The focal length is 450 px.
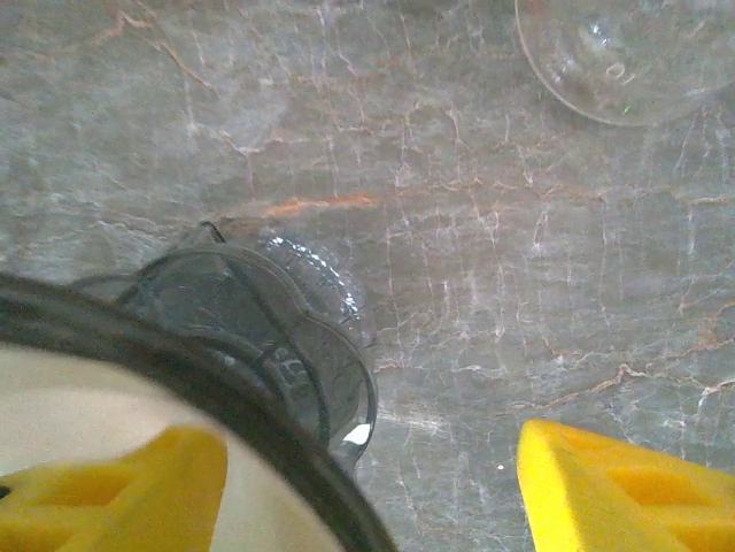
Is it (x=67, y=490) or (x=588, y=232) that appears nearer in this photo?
(x=67, y=490)

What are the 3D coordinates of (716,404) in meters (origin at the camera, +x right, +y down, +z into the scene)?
(0.181, 0.069, 0.234)

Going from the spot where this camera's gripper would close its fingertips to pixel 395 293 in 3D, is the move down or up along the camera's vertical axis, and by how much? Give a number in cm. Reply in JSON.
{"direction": "up", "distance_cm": 2.5}

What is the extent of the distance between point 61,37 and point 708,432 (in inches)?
14.55

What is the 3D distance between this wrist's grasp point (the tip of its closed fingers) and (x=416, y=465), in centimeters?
15.4

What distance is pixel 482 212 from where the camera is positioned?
0.215 metres

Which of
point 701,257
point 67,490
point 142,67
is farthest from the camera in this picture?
point 701,257

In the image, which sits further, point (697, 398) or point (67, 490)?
point (697, 398)

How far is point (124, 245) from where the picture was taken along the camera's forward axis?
20.9 cm

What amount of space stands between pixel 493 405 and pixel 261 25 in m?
0.212

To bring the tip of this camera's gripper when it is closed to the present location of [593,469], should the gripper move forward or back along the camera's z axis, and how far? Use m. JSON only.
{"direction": "back", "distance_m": 0.025}

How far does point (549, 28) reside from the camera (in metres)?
0.203

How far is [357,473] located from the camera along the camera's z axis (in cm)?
23.1

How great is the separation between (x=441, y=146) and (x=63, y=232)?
0.181 m

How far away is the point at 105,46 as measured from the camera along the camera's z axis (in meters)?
0.197

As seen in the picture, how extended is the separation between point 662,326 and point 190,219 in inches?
9.42

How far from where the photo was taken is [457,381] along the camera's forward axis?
0.741 ft

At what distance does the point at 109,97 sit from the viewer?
200mm

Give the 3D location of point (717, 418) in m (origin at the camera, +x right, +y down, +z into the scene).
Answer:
(0.182, 0.077, 0.235)

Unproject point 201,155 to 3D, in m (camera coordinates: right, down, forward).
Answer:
(-0.078, -0.053, 0.206)

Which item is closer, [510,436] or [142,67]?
[142,67]

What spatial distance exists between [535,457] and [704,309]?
0.199m

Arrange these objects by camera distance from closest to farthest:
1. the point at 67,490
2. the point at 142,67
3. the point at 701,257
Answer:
the point at 67,490
the point at 142,67
the point at 701,257

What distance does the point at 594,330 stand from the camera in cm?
22.5

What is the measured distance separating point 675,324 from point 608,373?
0.138 feet

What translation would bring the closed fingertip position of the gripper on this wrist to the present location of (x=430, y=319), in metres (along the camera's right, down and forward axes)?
(0.028, -0.012, 0.128)

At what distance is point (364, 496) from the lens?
0.231m
